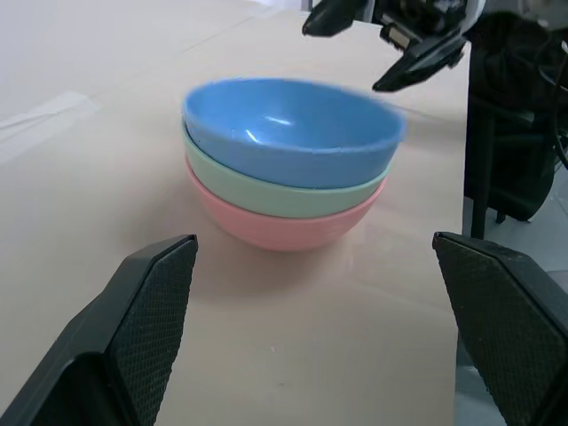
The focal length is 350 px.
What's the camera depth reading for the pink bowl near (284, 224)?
19.6 centimeters
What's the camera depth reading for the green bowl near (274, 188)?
18.1 centimeters
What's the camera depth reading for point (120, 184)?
27.6 centimeters
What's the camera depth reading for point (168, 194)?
27.0 centimeters
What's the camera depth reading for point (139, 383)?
6.5 centimeters
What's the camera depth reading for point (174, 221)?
25.0 centimeters
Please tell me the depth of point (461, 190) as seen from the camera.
31.4 centimeters
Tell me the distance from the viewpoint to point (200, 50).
49.9 centimeters
